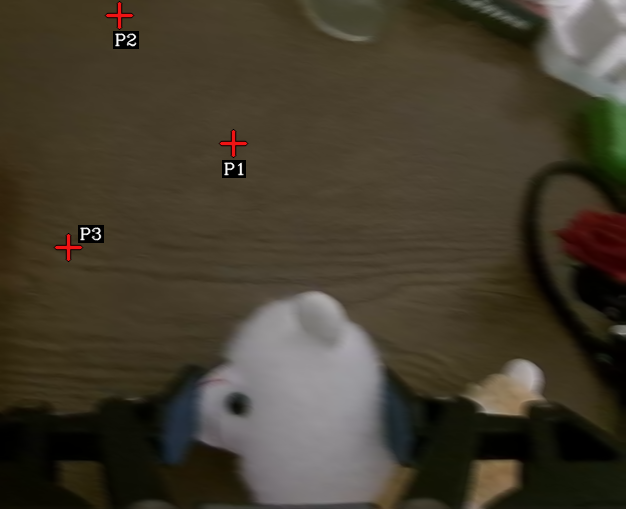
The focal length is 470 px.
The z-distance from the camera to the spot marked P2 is 9.4 in.
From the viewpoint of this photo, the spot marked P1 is 8.9 in away.
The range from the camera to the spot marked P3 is 7.3 in.
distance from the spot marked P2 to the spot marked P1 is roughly 4.6 in
